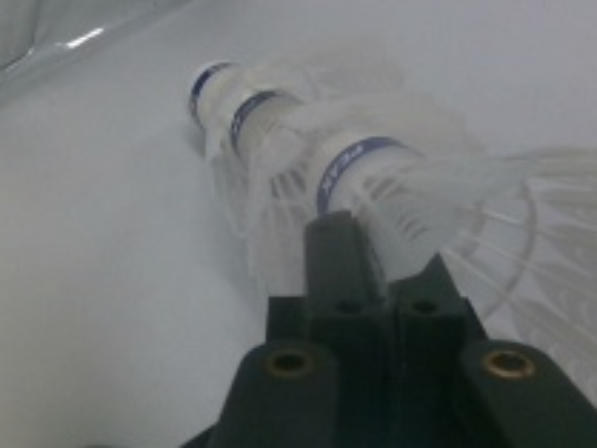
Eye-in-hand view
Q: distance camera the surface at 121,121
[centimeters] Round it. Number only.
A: 24
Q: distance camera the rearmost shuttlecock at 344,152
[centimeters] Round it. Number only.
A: 14
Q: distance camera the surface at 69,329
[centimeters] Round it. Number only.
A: 18
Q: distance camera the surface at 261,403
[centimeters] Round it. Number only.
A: 6
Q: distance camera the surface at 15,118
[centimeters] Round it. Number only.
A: 25
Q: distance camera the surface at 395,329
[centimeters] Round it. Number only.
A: 8
